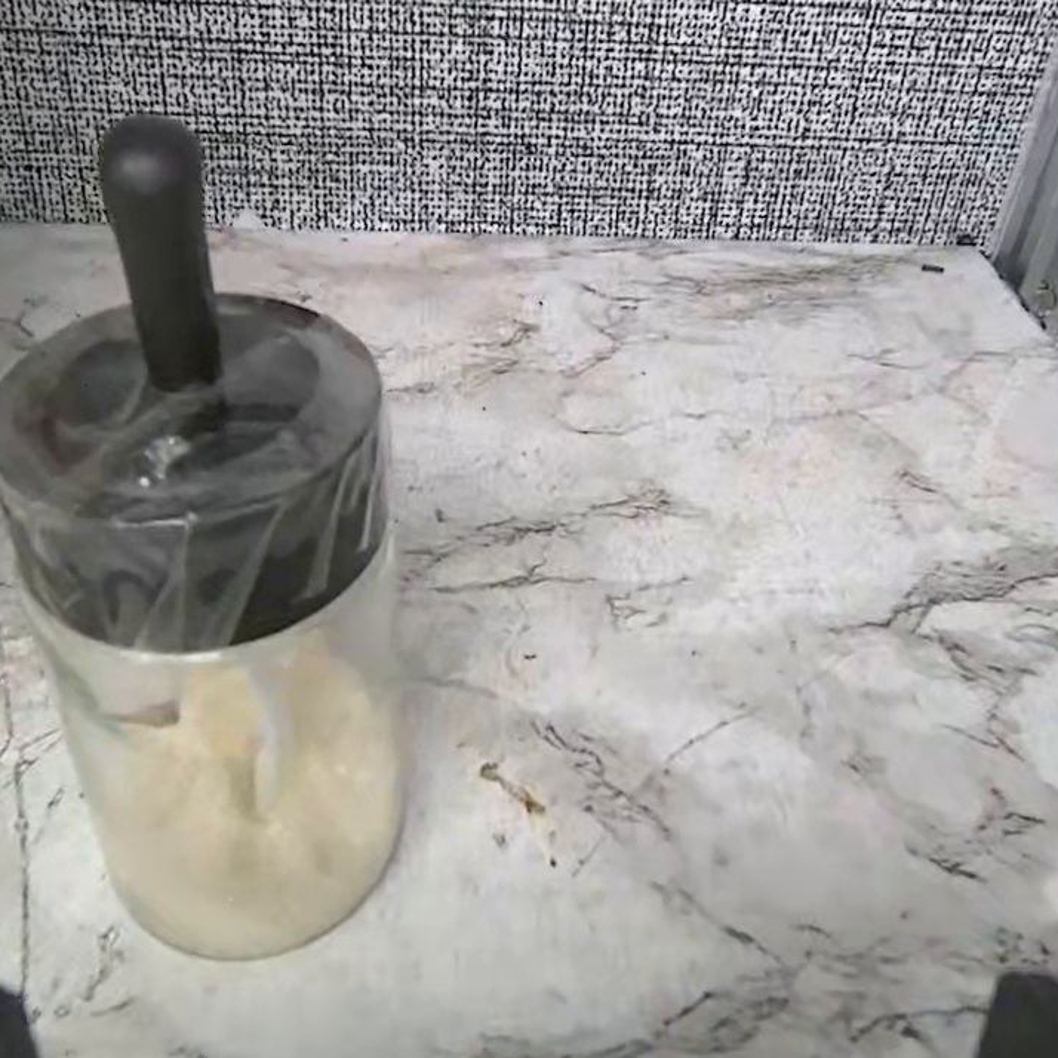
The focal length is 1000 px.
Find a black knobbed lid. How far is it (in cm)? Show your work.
Pixel: (181, 436)
Opposite edges: (12, 533), (294, 305)
Size in the image = sqrt((294 - 12)^2 + (533 - 305)^2) = 363 px
Real size ≈ 5.7 cm
Distance = focal length * real size / size in the image = 1000 * 5.7 / 363 = 15.7 cm
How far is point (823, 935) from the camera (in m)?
0.21
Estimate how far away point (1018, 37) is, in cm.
46.2
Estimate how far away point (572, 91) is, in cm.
46.9
